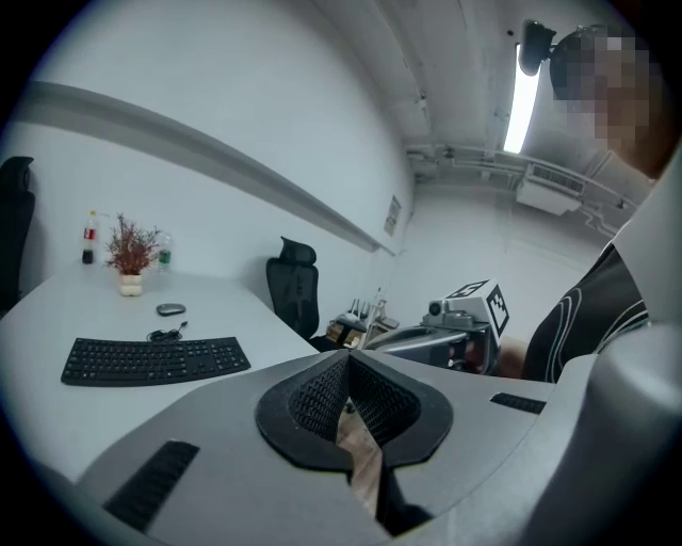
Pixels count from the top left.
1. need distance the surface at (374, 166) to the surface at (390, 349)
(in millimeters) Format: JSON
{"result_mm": 1935}
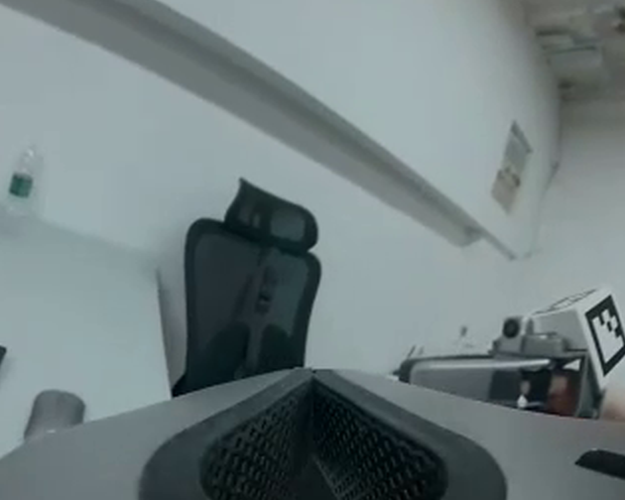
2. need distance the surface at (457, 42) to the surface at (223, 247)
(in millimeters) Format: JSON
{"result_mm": 1469}
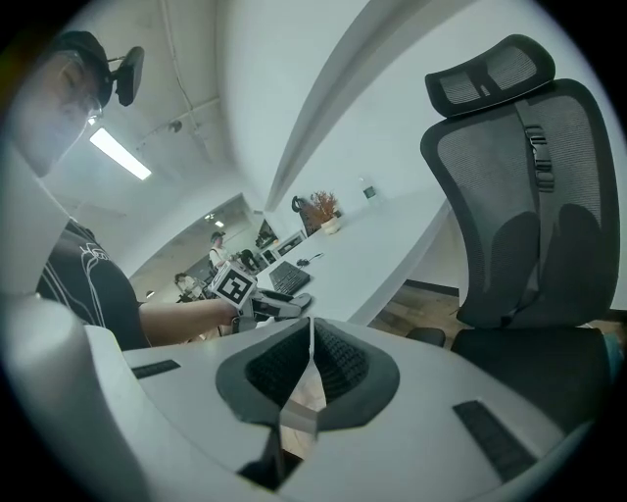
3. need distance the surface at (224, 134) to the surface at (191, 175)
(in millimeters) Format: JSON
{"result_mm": 1222}
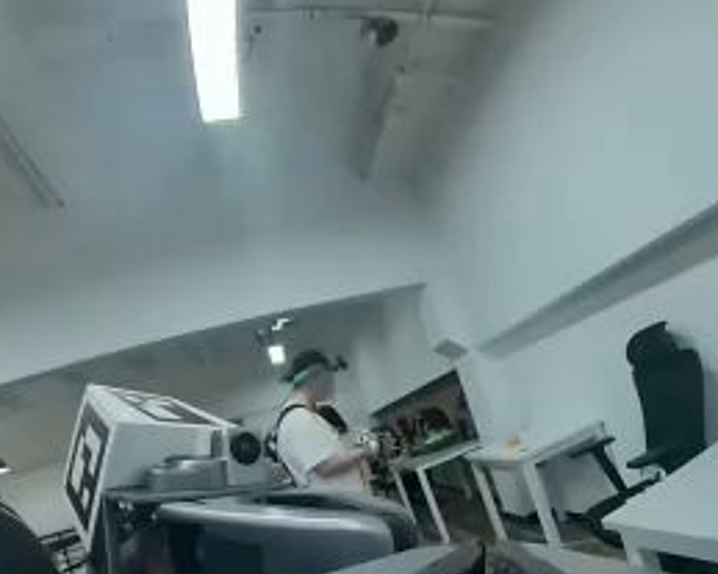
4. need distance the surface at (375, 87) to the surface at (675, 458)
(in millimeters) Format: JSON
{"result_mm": 2752}
